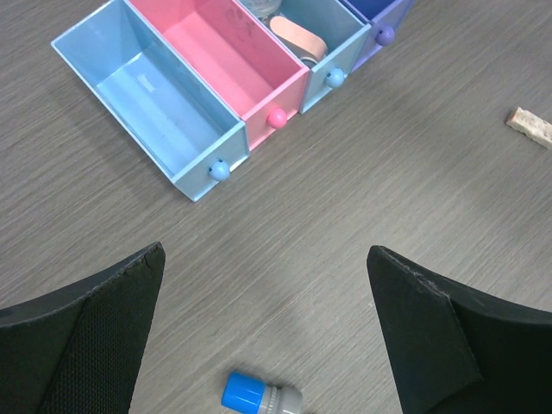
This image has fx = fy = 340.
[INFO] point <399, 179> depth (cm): 35.2
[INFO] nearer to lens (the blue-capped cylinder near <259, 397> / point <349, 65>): blue-capped cylinder near <259, 397>
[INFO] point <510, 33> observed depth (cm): 40.3
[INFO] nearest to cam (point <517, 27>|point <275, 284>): point <275, 284>
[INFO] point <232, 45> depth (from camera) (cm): 36.4
